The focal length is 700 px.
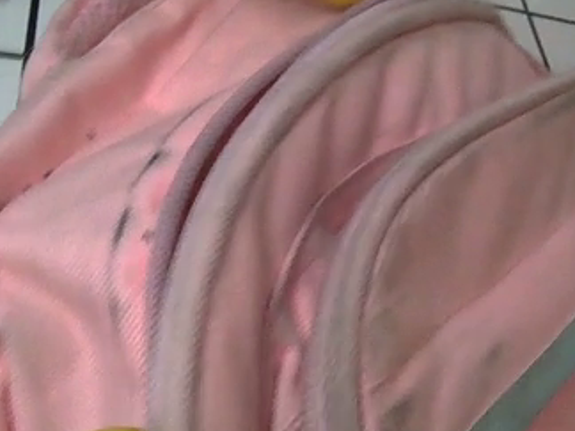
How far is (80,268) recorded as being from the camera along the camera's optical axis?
0.127m

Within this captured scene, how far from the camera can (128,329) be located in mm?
121

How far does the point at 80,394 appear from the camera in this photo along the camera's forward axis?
127mm

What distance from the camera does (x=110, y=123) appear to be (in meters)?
0.166

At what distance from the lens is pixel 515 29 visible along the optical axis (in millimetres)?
443

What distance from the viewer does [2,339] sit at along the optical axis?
0.417ft

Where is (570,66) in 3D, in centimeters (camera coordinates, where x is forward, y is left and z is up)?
(44.3, -18.5, 9.7)

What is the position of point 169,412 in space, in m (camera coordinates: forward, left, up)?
(0.095, 0.015, -0.026)

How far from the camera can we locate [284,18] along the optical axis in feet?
0.563

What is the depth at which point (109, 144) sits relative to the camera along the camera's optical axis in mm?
156

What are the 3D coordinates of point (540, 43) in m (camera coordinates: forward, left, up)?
(0.444, -0.166, 0.113)

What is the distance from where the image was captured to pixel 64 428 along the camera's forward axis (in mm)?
126
